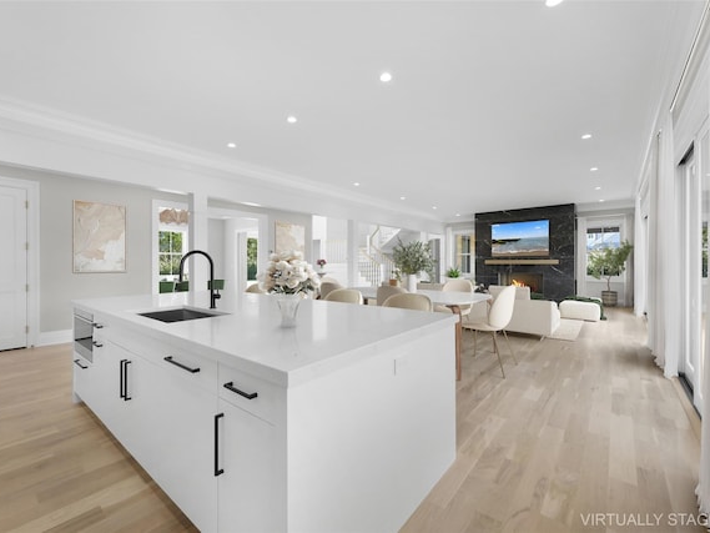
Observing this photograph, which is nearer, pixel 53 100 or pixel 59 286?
pixel 53 100

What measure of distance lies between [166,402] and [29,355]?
3914 mm

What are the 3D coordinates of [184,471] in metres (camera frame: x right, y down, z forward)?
(-0.69, 0.82, 1.33)

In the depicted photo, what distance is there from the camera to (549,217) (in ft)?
30.7

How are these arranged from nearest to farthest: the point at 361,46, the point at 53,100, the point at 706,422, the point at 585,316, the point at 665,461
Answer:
the point at 706,422 → the point at 665,461 → the point at 361,46 → the point at 53,100 → the point at 585,316

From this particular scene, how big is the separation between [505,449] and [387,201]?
7.27 m

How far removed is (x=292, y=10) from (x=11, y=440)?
3.18m

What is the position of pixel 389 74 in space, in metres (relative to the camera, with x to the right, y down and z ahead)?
(0.28, -1.59, 2.85)

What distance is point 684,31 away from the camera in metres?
2.39

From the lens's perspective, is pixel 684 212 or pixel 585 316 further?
pixel 585 316

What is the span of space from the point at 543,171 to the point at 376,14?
16.1 ft

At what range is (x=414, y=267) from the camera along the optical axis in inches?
162

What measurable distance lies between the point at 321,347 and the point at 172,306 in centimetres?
145

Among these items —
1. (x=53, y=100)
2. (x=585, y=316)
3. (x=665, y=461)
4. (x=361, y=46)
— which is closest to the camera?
(x=665, y=461)

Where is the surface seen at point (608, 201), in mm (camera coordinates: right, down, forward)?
(6418, -1648, 8982)

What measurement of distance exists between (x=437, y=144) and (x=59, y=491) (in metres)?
4.73

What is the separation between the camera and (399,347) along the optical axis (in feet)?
4.64

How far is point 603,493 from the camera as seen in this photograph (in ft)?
5.52

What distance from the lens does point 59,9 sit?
2044mm

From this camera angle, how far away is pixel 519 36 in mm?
2414

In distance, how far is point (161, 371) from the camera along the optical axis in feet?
4.70

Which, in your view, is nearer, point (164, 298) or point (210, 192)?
point (164, 298)

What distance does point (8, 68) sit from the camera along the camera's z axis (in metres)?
2.65
